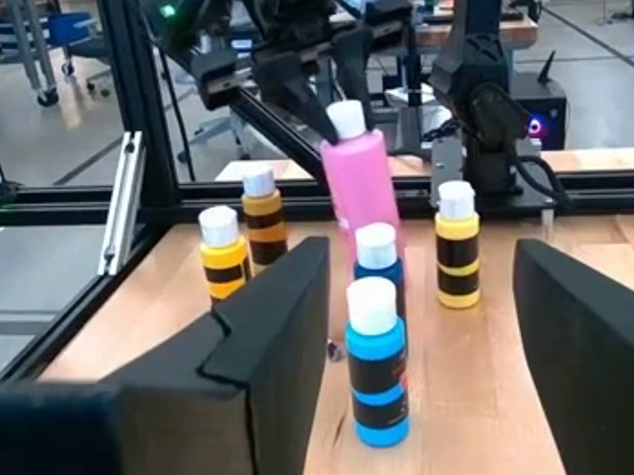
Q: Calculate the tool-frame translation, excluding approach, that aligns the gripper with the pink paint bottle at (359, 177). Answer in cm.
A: 2.1 to the left; 10.9 down
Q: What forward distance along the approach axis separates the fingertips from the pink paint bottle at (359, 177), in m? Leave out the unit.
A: 0.310
